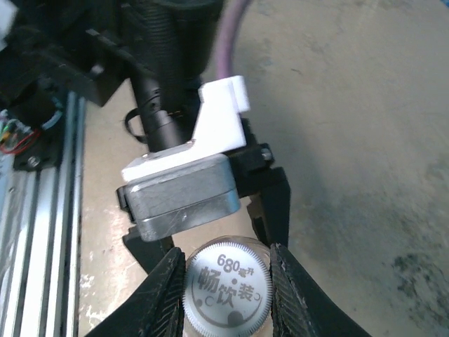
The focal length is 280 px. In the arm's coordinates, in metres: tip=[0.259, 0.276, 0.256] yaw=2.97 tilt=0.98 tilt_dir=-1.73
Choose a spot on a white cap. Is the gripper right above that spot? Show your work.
White cap: at (226, 301)
Spot straight below the gripper: (228, 260)
Gap right in the image ≈ 0.000 m
Gap up in the image ≈ -0.013 m
Image right, in the arm's axes = (cos(yaw), sin(yaw)) = (cos(2.97), sin(2.97)) = (-0.985, 0.171)
Image up, in the arm's axes = (-sin(yaw), cos(yaw)) = (-0.171, -0.985)
Move = gap right × image right + gap up × image up = 0.000 × (-0.985, 0.171) + (-0.013) × (-0.171, -0.985) = (0.002, 0.013) m
New position = tip + move = (0.259, 0.276) + (0.002, 0.013) = (0.261, 0.289) m
Distance to move = √(0.002² + 0.013²) = 0.013 m
Lined up (within 0.02 m)? 0.013 < 0.02, so yes
